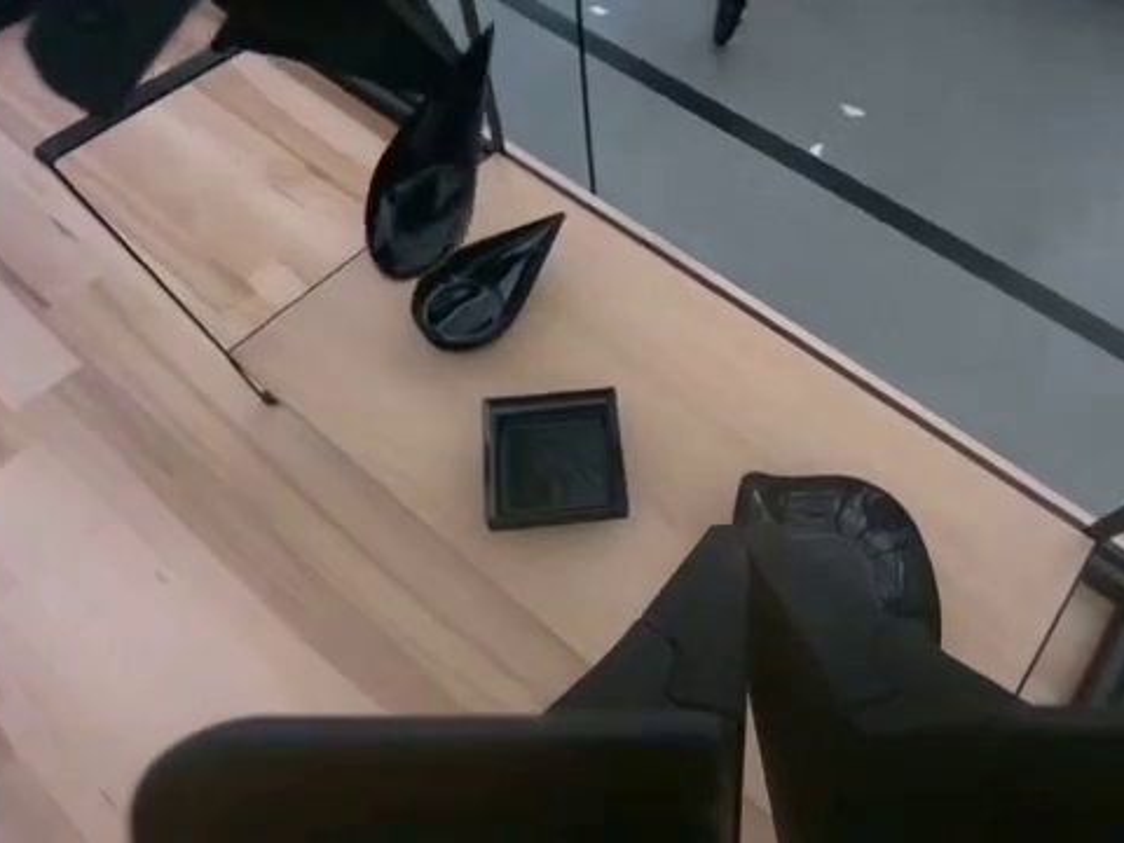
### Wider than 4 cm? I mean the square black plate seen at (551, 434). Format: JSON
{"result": true}

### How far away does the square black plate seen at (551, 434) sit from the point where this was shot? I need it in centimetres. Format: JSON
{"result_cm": 36.0}

